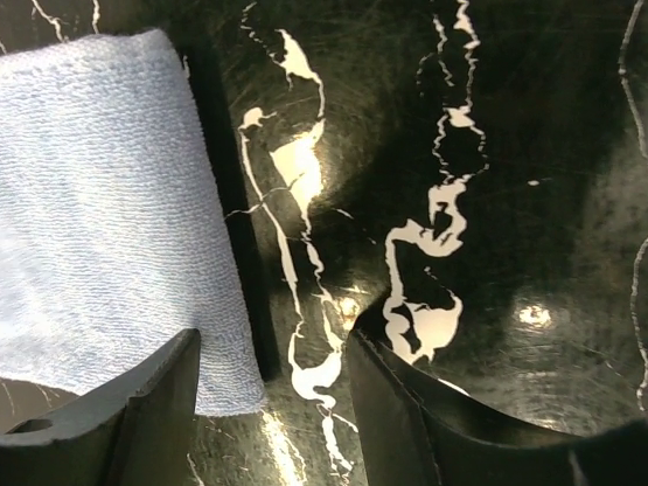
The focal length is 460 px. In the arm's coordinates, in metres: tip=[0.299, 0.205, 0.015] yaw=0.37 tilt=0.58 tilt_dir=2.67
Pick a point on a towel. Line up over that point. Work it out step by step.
Towel: at (65, 242)
Where the gripper would land: (288, 323)
Error right in the picture ≈ -0.069 m
Error up in the picture ≈ 0.030 m
Picture right, in the arm's axes = (cos(yaw), sin(yaw)) = (cos(0.37), sin(0.37)) = (0.932, 0.362)
Picture up, in the arm's axes = (-sin(yaw), cos(yaw)) = (-0.362, 0.932)
Move = error right · picture right + error up · picture up = -0.069 · (0.932, 0.362) + 0.030 · (-0.362, 0.932) = (-0.075, 0.003) m
New position = tip + move = (0.299, 0.205) + (-0.075, 0.003) = (0.224, 0.208) m
Distance to move = √((-0.075)² + 0.003²) = 0.075 m
Lined up before moving (within 0.02 m)? 0.075 ≥ 0.02, so no
